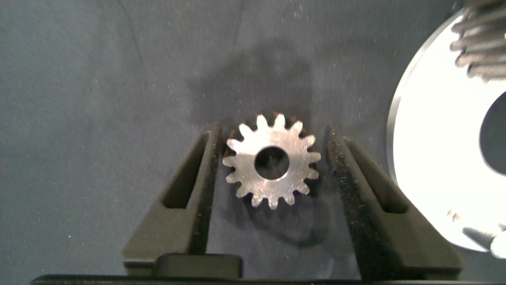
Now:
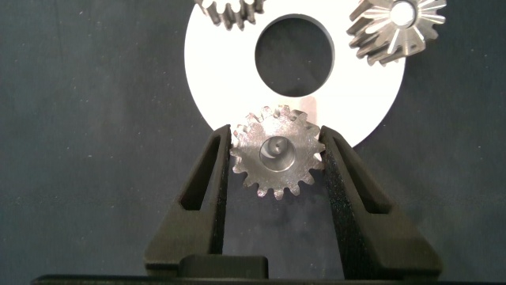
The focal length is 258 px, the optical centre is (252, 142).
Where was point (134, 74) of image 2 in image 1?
[323, 91]
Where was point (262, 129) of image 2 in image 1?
moved
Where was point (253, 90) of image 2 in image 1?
[463, 155]
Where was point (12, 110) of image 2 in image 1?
[147, 90]
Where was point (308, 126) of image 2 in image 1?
moved
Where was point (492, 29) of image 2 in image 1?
out of view
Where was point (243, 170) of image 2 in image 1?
on the gripper
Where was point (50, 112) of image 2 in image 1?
[198, 106]
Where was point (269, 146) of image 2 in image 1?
moved
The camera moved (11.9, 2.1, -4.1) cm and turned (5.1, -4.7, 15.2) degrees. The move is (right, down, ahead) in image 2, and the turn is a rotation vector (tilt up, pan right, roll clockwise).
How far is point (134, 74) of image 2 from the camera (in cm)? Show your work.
Same point in image 1: (323, 91)
Lens distortion: small
With the camera's turn undone = (323, 91) rotated by (-5.1, 4.7, -15.2) degrees = (332, 94)
Parallax in x = 332 − 134 = 198 px
Pixels from centre = 332 − 252 = 80 px
Depth = (focal length × move right − pixels from centre × move ahead) ÷ parallax = (258 × 11.9 − 80 × (-4.1)) ÷ 198 = (3070.2 − (-328)) ÷ 198 = 3398.2 ÷ 198 = 17.2 cm
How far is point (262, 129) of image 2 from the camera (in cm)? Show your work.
Same point in image 1: it moved, so can't triangulate
Depth by eye ≈ 11.1 cm
